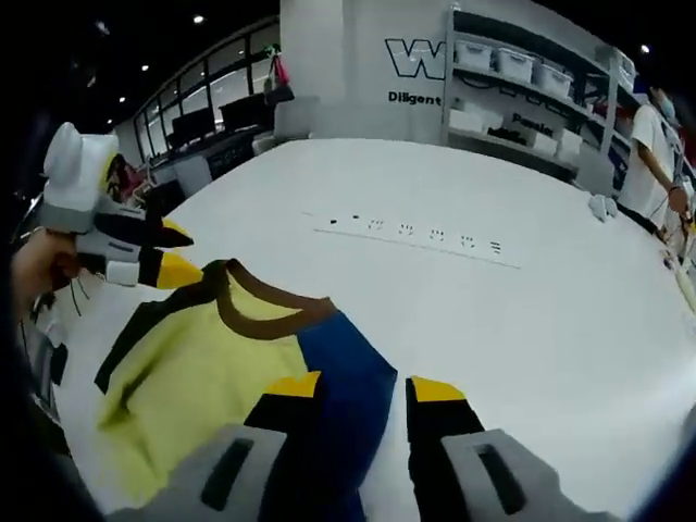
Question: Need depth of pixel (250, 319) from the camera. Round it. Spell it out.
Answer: twenty centimetres

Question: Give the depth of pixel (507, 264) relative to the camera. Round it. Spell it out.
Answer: twenty-five centimetres

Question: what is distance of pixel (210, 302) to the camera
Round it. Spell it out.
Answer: twenty-one centimetres

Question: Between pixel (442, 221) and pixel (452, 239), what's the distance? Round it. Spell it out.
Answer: five centimetres

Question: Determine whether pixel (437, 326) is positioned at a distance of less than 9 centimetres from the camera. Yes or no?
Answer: no

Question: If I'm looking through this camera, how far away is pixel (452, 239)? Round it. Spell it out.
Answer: twenty-nine centimetres

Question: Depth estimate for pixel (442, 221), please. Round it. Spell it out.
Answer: thirty-two centimetres

